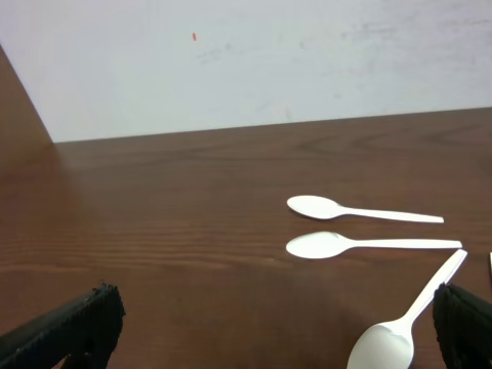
in gripper frame, up/down to the white spoon at pixel [384, 350]? (Unit: cm) Should be 14.1 cm down.
At what distance from the camera does the white spoon at pixel [384, 350] appear? (Unit: cm) I'd estimate 24.1 cm.
which way to nudge the arm for the white spoon at pixel [384, 350], left or right I'm going with right.
